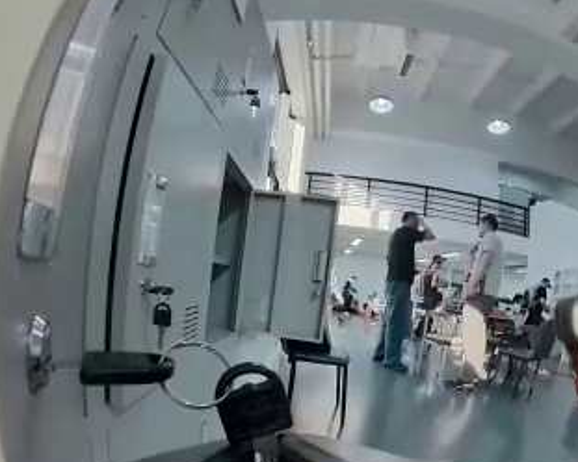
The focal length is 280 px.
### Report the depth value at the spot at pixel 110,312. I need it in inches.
approx. 10.3in

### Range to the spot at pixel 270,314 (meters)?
approx. 0.778m

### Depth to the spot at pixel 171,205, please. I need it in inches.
approx. 14.6in

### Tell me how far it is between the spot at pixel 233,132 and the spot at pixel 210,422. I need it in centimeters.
approx. 69.1cm

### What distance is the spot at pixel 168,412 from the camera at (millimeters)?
approx. 374mm

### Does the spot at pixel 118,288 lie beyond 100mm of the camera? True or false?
true

